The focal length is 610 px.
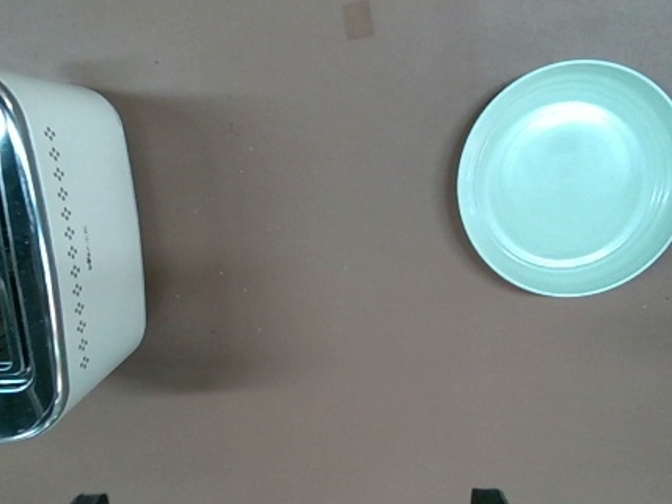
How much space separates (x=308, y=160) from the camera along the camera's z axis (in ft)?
1.770

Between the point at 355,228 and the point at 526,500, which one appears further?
the point at 526,500

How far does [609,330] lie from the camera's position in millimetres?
558

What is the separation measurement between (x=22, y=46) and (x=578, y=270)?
0.523 metres

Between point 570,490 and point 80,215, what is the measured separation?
51.2cm

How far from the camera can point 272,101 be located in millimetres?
531

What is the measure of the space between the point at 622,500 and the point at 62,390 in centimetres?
52.5

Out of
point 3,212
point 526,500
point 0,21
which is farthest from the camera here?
point 526,500

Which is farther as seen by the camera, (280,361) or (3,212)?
(280,361)

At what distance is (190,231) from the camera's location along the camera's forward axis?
0.553m

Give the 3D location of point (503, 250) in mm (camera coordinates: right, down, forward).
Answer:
(147, -1, 535)

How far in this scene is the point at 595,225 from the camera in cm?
53.5

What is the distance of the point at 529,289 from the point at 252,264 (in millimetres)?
249

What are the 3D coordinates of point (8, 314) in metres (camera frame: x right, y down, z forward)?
(-0.208, 0.040, 0.381)

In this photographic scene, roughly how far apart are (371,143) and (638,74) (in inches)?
8.78

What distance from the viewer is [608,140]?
20.59 inches

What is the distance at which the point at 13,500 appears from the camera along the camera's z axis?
607mm

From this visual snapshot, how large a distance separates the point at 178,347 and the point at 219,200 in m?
0.146

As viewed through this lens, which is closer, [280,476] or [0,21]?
[0,21]

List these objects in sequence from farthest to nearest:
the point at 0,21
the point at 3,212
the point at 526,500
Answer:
the point at 526,500
the point at 0,21
the point at 3,212

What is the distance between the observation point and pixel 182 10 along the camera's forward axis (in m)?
0.520

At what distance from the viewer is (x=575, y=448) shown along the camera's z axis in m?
0.580

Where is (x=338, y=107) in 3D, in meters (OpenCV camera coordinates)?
(0.002, -0.124, 0.531)
